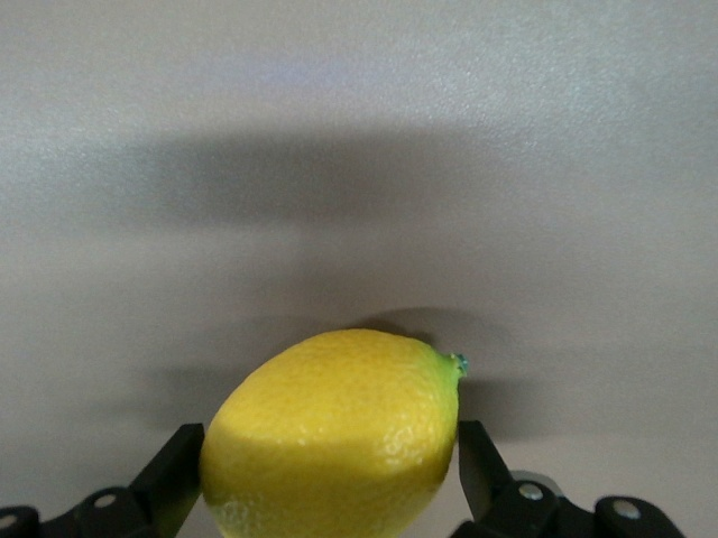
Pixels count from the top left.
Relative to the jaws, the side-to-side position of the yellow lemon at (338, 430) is 4 millimeters to the right.
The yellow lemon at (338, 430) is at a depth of 111 millimeters.
